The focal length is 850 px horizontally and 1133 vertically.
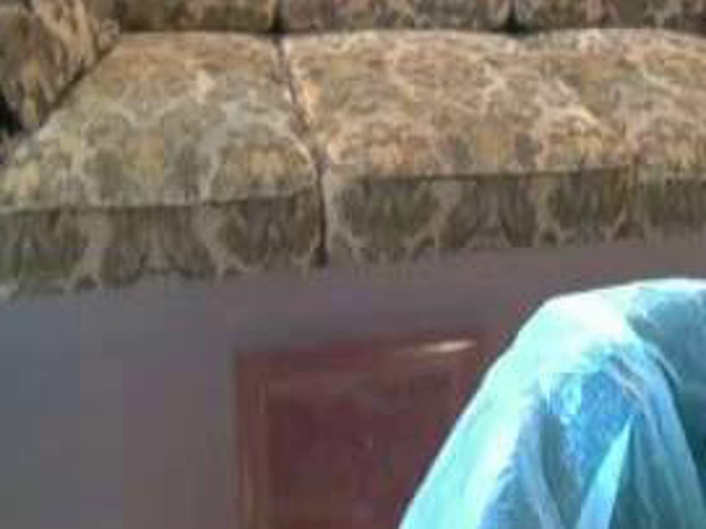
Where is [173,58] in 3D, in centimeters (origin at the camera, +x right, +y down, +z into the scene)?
(-33.1, -28.4, 164.9)

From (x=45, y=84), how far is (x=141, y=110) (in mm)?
148

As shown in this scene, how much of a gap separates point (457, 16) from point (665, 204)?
24.52 inches

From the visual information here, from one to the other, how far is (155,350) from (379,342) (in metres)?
0.23

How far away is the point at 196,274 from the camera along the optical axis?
133.0 cm

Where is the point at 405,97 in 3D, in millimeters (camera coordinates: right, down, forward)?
(96, -221, 1539)

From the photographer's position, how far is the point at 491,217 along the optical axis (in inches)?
55.62

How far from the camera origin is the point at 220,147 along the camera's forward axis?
4.523 ft

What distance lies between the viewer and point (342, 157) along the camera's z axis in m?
1.40

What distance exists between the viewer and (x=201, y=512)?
0.71 metres

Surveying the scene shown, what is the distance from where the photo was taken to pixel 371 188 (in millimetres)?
1380

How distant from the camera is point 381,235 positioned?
1391 mm

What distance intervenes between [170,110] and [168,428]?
73.4 centimetres

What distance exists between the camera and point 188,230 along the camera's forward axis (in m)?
1.34

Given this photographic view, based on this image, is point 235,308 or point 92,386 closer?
point 92,386

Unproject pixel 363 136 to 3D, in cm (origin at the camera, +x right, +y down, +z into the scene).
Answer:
(2.1, -15.7, 143.3)

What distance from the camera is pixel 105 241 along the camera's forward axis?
52.03 inches

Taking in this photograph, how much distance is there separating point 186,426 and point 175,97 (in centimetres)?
77.7

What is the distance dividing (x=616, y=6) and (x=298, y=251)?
991mm
